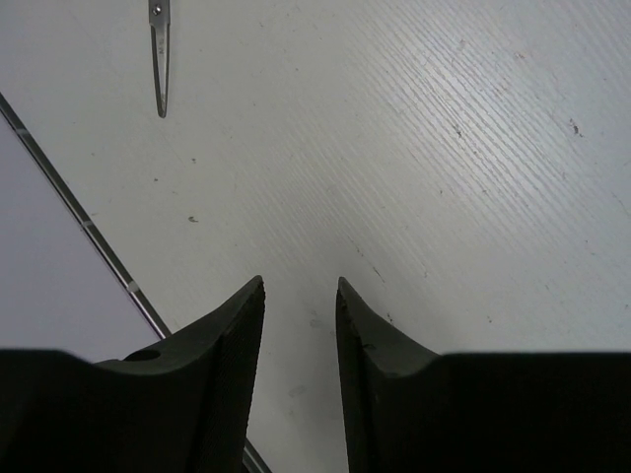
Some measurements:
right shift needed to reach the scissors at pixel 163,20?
no
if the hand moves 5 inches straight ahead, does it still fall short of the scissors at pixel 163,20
yes
